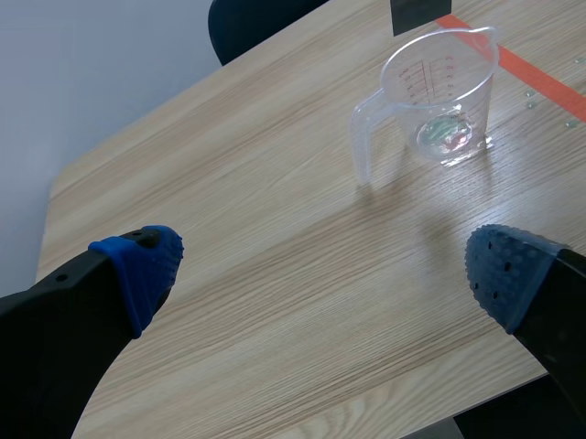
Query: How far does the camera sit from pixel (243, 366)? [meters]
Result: I'd estimate 0.319 meters.
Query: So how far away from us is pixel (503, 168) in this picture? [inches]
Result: 12.5 inches.
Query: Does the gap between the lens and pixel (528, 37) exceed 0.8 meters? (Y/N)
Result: N
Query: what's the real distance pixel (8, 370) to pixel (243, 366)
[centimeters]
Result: 27.7 centimeters
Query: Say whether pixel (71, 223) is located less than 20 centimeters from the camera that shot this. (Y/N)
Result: N
